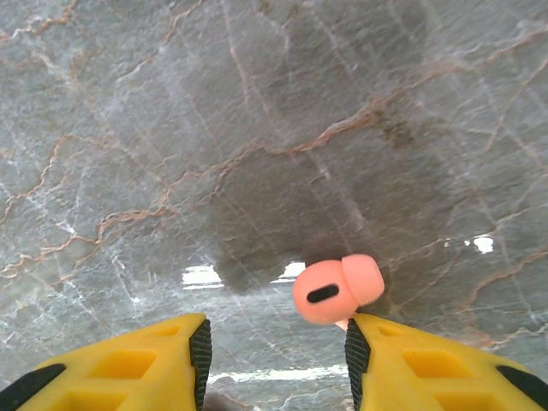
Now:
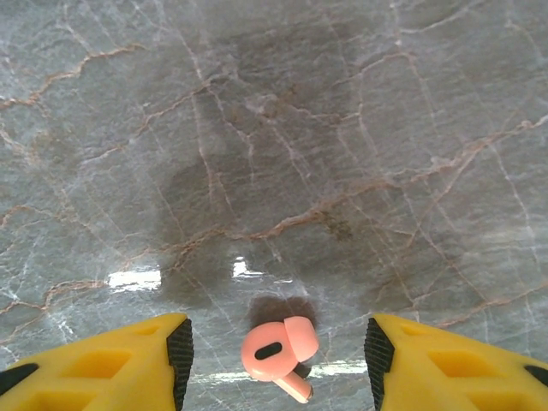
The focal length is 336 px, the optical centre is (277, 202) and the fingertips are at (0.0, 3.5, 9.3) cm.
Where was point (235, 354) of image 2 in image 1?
[285, 292]
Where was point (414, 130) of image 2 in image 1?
out of view
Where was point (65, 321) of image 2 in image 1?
[117, 255]
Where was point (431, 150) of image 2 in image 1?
[517, 11]
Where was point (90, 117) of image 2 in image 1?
[119, 28]
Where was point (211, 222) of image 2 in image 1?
[249, 136]
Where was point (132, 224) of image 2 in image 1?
[169, 146]
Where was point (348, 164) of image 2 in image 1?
[404, 47]
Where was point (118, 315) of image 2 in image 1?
[164, 248]
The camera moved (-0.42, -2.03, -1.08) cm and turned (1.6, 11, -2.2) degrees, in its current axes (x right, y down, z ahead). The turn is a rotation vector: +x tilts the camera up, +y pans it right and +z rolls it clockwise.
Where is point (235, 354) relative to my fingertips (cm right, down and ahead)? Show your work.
Match in image 1: (285, 292)
Lens distortion: small
Corrected for the turn = (285, 292) rotated by (-1.6, -11, 2.2) degrees = (216, 303)
Shift in y = 303 − 354 = -51 px
Pixels from centre = 303 − 202 = 101 px
Depth = (focal length × move down − pixels from centre × move ahead) / shift = (336 × (-2.03) − 101 × (-1.08)) / (-51) = (-682.08 − (-109.08)) / (-51) = -573 / (-51) = 11.2 cm
Right of the camera = (x − centre x) × depth / focal length = (235 − 277) × 11.2 / 336 = -1.4 cm
Down from the camera = (y − centre y) × depth / focal length = (354 − 202) × 11.2 / 336 = 5.1 cm
Offset = (right, down, depth) − fingertips = (-1.4, 5.1, 11.2) − (0.0, 3.5, 9.3) = (-1.4, 1.6, 1.9) cm
If I closed now, would that point be between the fingertips? no
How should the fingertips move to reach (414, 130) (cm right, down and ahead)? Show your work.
Match in image 1: out of view, so can't triangulate
Estimated depth ≈ 8.2 cm
Right of the camera = (x − centre x) × depth / focal length = (414 − 277) × 8.2 / 336 = 3.3 cm
Down from the camera = (y − centre y) × depth / focal length = (130 − 202) × 8.2 / 336 = -1.8 cm
Offset = (right, down, depth) − fingertips = (3.3, -1.8, 8.2) − (0.0, 3.5, 9.3) = (3.3, -5.3, -1.1) cm
If I closed now, would that point be between the fingertips? no
